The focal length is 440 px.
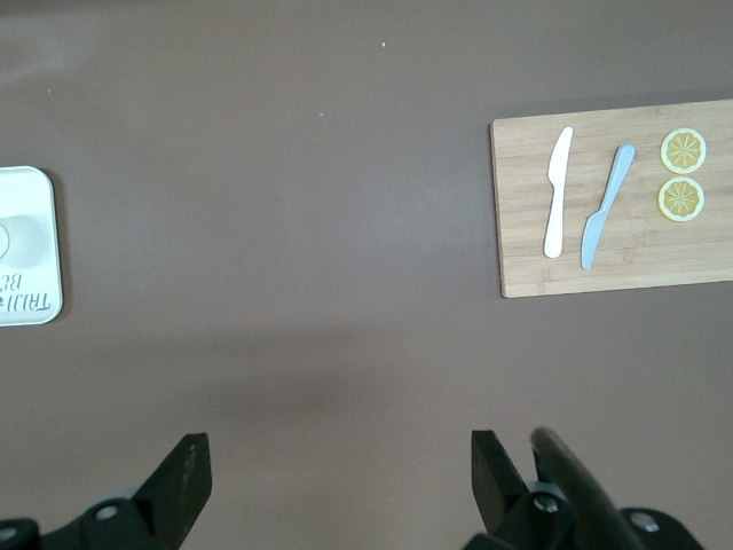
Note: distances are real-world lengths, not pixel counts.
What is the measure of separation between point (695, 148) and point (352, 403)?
573 mm

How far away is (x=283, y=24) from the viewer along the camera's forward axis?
603mm

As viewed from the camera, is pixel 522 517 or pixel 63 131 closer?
pixel 522 517

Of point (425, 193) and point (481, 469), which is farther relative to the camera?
point (425, 193)

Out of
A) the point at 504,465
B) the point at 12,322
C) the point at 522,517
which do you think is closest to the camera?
the point at 522,517

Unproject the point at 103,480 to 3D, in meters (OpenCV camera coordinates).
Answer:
(-0.382, 0.293, 0.632)

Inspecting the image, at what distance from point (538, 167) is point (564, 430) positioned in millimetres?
360

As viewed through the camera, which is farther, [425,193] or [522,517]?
[425,193]

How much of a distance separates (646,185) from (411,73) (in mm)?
347

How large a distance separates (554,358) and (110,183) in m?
0.664

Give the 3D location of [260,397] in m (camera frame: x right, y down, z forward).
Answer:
(-0.153, 0.169, 0.621)

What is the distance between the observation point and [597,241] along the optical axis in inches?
23.11

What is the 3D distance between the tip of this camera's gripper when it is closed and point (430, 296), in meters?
0.456

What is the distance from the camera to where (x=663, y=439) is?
0.605 metres

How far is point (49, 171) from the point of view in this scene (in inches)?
24.40

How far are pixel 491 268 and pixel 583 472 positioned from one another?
50.7cm

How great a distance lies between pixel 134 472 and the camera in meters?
0.630

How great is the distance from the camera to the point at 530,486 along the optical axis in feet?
0.373

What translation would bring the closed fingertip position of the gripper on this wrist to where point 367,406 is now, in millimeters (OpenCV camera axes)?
(8, 120, 453)

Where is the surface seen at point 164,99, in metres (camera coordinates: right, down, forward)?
(-0.285, -0.247, 0.612)

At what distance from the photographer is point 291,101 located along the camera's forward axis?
60.6 cm

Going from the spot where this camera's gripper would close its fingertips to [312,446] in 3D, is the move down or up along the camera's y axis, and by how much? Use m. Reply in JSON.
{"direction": "down", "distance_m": 0.178}

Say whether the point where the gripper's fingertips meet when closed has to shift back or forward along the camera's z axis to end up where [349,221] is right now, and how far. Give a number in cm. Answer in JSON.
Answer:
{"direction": "forward", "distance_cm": 44.6}

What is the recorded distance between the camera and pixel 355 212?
609 mm

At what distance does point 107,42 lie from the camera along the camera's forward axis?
61.2cm

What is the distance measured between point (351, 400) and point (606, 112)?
1.697ft

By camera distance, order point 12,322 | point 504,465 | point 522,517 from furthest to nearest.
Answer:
point 12,322 > point 504,465 > point 522,517
